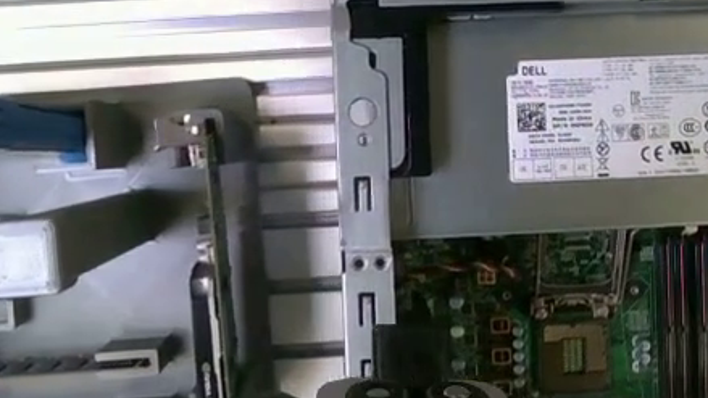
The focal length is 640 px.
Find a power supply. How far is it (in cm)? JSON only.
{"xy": [473, 197], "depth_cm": 22.3}
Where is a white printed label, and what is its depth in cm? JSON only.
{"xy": [616, 120], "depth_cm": 22.4}
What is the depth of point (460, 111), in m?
0.223
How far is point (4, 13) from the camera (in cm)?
37.6
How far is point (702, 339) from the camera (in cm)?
36.5
